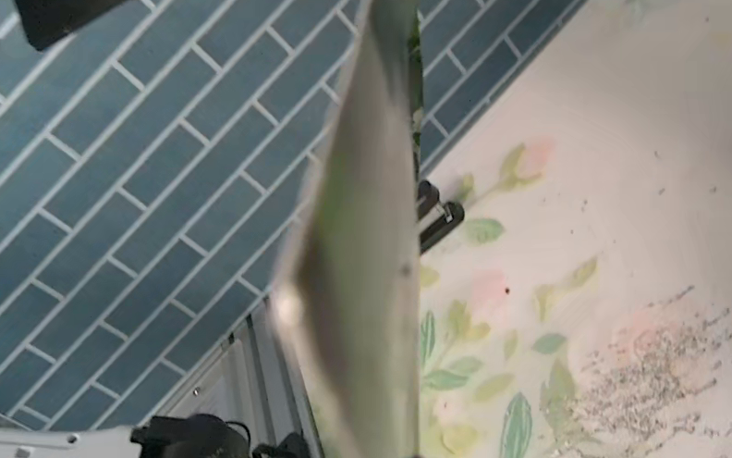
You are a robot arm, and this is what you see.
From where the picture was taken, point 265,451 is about 538 millimetres away.
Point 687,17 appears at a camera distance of 515 millimetres.
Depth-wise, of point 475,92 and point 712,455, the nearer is point 712,455.
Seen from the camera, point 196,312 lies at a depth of 742 millimetres.
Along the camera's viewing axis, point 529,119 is 594 millimetres out.
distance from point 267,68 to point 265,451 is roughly 338 millimetres
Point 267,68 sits 642 millimetres from the camera.
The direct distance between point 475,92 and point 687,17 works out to 256 millimetres.
